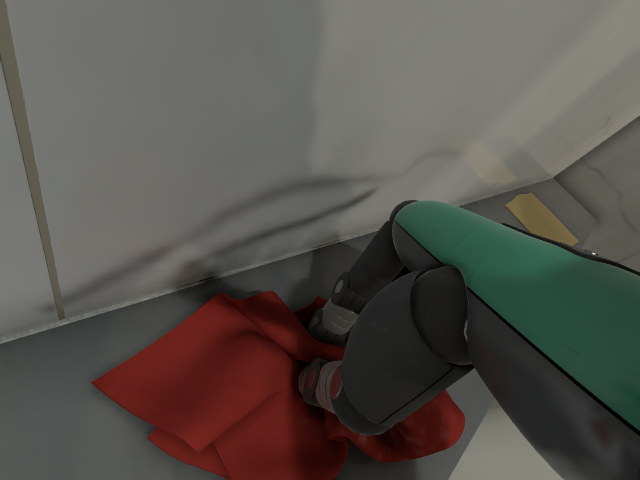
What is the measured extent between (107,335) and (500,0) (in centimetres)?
25.3

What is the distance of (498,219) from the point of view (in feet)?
1.856

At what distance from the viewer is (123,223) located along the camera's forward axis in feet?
0.405

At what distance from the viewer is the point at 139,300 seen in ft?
0.596

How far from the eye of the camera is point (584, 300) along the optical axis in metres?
0.063

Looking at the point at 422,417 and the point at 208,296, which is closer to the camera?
the point at 422,417

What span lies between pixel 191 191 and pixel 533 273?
4.87 inches

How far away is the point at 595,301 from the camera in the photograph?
6.2cm

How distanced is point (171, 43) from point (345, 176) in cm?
13.0

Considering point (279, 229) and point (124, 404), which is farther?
point (279, 229)

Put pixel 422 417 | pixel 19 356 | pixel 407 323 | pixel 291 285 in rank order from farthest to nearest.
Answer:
pixel 291 285 → pixel 422 417 → pixel 19 356 → pixel 407 323

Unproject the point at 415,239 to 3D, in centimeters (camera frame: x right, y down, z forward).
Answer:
(3.8, 0.0, 12.2)

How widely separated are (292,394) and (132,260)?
0.122 m

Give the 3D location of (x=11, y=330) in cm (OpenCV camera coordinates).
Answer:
(-14.4, 4.2, 14.2)

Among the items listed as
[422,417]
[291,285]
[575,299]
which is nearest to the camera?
[575,299]

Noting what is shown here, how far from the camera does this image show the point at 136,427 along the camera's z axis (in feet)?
0.488

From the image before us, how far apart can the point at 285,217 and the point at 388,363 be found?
123mm

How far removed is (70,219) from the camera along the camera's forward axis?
0.108 m

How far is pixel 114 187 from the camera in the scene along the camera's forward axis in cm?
10.7

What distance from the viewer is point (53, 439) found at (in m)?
0.133

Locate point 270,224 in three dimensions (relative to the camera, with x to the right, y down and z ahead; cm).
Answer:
(-3.2, -1.0, 19.5)

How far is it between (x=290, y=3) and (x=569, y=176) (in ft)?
4.288

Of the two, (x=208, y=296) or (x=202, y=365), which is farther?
(x=208, y=296)
